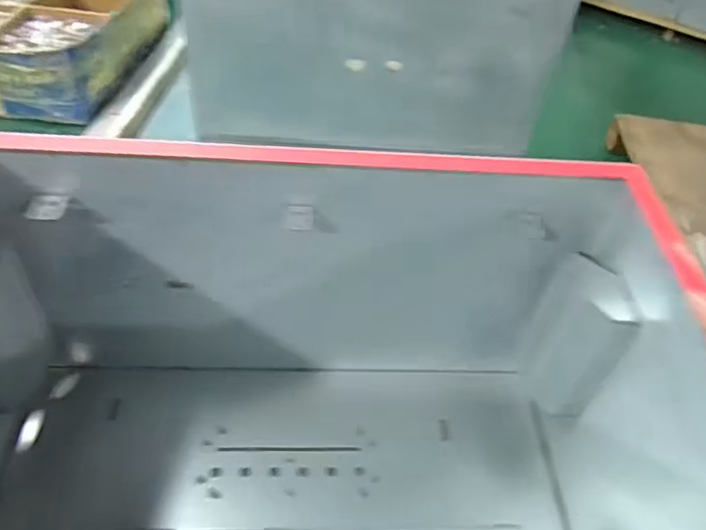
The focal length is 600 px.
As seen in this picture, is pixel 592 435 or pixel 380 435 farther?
pixel 380 435

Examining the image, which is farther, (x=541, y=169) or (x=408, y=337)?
(x=408, y=337)

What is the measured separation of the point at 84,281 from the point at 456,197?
347 mm

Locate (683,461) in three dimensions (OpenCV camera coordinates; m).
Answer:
(0.226, 0.133, 0.418)

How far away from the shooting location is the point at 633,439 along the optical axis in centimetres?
47.4

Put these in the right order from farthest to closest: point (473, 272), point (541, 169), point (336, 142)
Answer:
point (336, 142) > point (473, 272) > point (541, 169)

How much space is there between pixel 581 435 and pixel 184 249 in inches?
15.26

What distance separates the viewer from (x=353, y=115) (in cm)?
95.5

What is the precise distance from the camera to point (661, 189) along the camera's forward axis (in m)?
1.986

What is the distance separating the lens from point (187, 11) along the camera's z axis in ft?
2.686

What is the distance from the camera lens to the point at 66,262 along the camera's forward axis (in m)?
0.542

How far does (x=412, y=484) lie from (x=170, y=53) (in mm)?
848

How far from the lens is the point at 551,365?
55.4 cm

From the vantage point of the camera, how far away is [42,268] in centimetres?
53.2

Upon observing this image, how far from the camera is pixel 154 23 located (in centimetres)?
105.9

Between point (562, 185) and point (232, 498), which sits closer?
point (562, 185)

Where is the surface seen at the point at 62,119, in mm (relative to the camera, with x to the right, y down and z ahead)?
(-460, -231, 945)

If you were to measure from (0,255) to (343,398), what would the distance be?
354 mm

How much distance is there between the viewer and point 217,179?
0.484 meters

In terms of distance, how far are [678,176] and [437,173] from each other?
1661mm

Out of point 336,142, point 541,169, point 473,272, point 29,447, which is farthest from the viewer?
point 336,142

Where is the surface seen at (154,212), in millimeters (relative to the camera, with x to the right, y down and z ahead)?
(-164, -44, 496)

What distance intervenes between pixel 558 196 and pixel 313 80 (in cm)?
54.3
